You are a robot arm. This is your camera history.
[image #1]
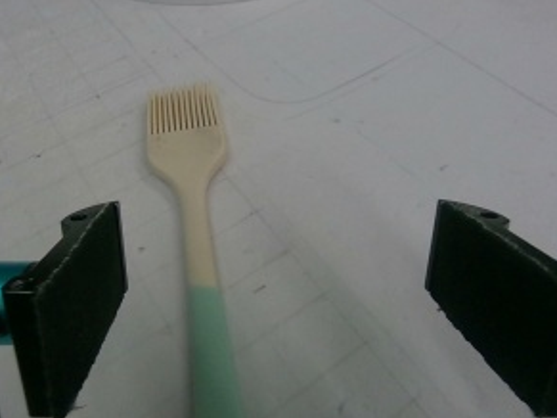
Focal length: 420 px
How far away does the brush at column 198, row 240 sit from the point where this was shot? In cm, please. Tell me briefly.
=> Approximately 14.4 cm.
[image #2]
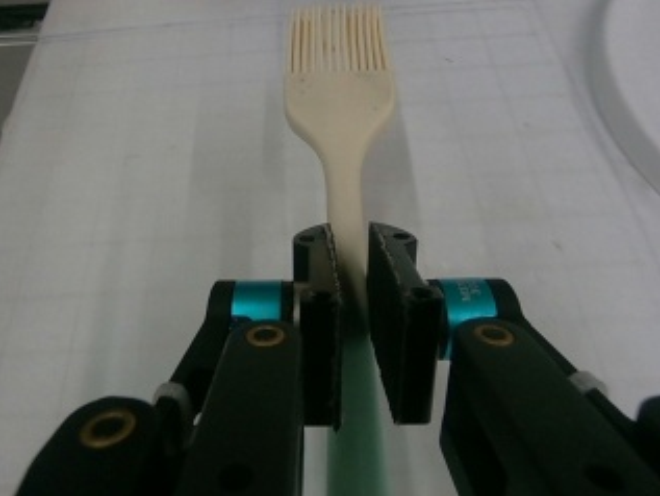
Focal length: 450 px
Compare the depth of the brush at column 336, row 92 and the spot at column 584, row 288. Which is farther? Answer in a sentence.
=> The spot at column 584, row 288 is further.
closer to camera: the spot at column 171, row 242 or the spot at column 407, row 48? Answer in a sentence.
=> The spot at column 171, row 242 is in front.
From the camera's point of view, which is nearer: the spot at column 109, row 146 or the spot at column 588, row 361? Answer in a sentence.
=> The nearer one is the spot at column 588, row 361.
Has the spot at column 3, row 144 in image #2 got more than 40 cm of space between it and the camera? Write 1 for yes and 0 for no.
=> 0
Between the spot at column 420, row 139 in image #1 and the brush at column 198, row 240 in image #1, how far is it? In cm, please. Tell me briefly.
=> ~10.0 cm
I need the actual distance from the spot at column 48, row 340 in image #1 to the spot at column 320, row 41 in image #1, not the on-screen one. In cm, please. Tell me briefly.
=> About 19.4 cm.
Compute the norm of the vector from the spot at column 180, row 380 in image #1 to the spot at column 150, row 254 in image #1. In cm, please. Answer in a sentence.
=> It's about 4.5 cm.
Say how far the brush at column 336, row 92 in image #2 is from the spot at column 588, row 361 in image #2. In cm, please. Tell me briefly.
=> Around 11.0 cm, point to point.
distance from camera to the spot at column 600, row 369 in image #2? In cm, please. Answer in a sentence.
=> The spot at column 600, row 369 in image #2 sits about 14.0 cm away.
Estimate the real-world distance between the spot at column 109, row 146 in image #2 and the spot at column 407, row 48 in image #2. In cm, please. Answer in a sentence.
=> The distance is about 13.9 cm.
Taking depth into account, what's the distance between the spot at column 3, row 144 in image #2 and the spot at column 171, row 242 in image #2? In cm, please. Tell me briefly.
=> Around 9.5 cm, point to point.
